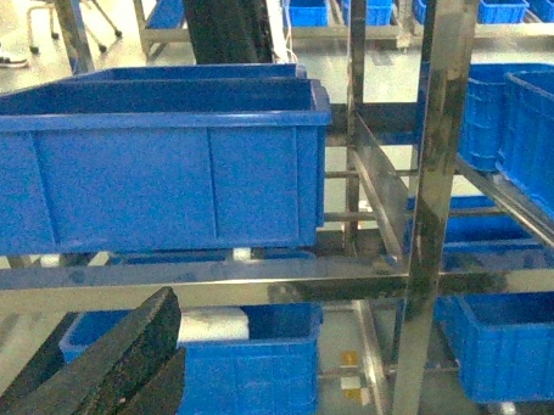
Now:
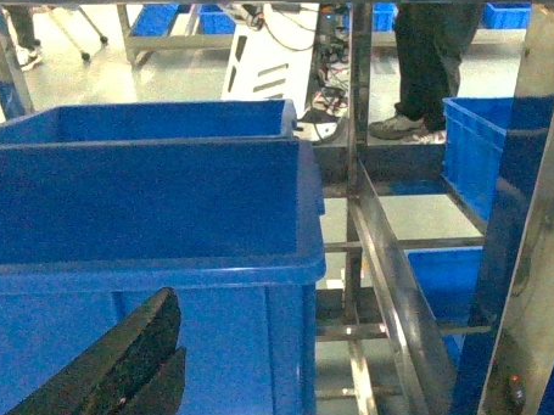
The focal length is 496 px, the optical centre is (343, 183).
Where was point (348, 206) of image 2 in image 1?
[348, 152]
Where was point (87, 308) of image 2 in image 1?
[187, 141]
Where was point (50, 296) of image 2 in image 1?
[166, 131]
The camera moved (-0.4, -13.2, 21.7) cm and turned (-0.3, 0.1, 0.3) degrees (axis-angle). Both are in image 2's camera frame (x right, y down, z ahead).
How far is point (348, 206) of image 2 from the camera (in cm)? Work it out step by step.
In image 1: (348, 152)
Lens distortion: small
Corrected for the turn = (348, 152) rotated by (0.3, -0.1, -0.3) degrees = (347, 149)
Disparity in y = 149 - 206 = -57 px
Pixels from centre = 149 - 183 = -34 px
Depth = (focal length × move down - pixels from centre × move ahead) / disparity = (496 × (-13.2) - (-34) × 21.7) / (-57) = (-6547.2 - (-737.8)) / (-57) = -5809.4 / (-57) = 101.9 cm
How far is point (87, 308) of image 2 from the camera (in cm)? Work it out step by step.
In image 1: (187, 141)
Lens distortion: small
Corrected for the turn = (187, 141) rotated by (0.3, -0.1, -0.3) degrees = (186, 139)
Disparity in y = 139 - 308 = -169 px
Pixels from centre = 139 - 183 = -44 px
Depth = (focal length × move down - pixels from centre × move ahead) / disparity = (496 × (-13.2) - (-44) × 21.7) / (-169) = (-6547.2 - (-954.8)) / (-169) = -5592.4 / (-169) = 33.1 cm
